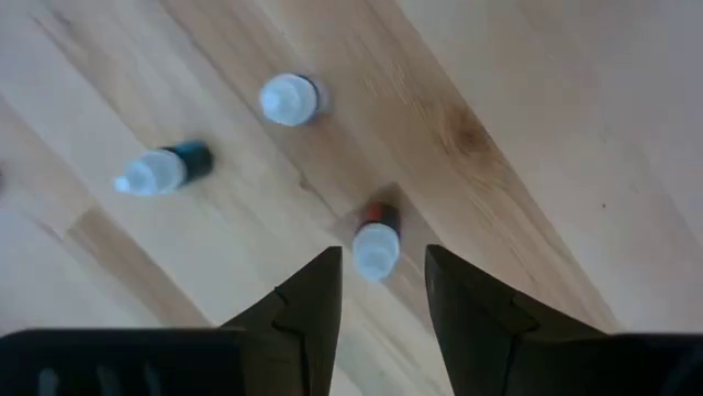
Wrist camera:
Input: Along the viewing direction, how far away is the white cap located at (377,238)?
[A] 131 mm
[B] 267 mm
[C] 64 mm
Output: A
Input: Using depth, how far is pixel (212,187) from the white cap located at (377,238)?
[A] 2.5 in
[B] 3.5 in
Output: B
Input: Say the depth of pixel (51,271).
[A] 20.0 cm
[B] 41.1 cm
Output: A
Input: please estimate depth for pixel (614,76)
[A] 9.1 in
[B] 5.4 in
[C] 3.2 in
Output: B
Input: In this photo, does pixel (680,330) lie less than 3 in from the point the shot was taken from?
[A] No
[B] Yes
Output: A
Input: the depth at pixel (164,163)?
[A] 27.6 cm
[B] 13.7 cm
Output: B
